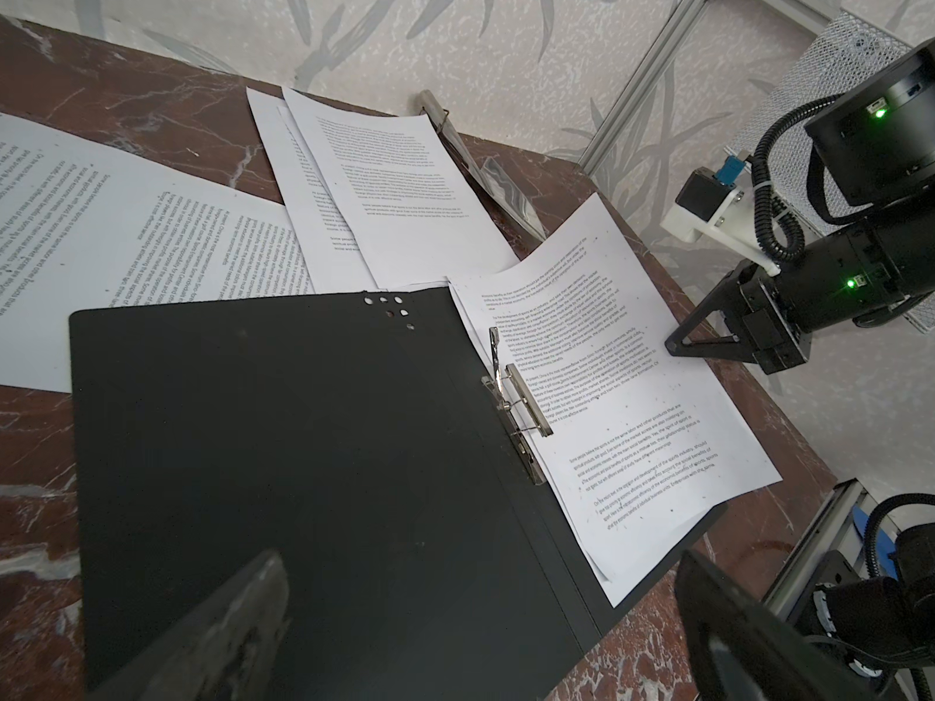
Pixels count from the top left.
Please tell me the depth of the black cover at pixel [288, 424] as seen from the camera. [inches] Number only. 10.2
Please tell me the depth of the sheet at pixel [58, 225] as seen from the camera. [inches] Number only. 10.5
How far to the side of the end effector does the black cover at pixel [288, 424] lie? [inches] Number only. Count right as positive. -4.9
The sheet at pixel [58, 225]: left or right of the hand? left
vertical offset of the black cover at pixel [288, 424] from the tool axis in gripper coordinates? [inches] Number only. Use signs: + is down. 2.8
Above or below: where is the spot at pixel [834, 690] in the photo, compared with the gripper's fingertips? below
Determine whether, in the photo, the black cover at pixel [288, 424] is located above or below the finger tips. above
